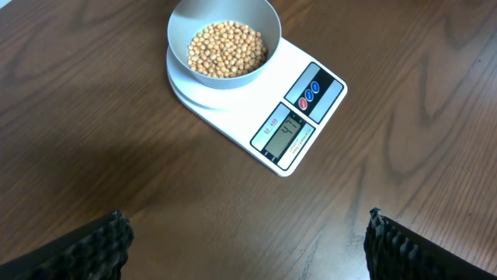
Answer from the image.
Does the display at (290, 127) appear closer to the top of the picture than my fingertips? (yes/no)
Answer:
Yes.
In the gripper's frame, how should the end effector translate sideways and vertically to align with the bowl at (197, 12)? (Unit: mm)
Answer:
Left 61 millimeters, up 77 millimeters.
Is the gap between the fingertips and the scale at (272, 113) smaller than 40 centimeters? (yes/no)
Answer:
Yes.
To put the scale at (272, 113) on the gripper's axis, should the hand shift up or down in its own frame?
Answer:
Down.
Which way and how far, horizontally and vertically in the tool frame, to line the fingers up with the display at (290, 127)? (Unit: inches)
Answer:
Right 2.0 inches, down 1.9 inches.
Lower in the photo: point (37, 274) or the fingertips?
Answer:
Point (37, 274).
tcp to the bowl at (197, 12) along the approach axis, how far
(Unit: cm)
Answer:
25.9 centimeters.
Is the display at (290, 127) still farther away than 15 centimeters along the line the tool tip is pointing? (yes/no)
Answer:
Yes.
